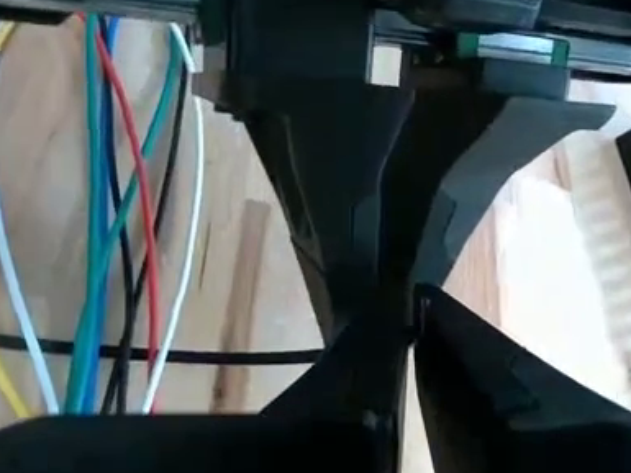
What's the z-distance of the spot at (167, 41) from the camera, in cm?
20.1 centimeters.
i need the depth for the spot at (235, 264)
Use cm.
18.2 centimeters.
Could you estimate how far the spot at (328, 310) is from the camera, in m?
0.108 meters.
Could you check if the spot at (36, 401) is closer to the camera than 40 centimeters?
Yes.
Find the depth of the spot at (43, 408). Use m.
0.147 meters.
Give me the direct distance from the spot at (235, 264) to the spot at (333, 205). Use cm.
9.3 centimeters.
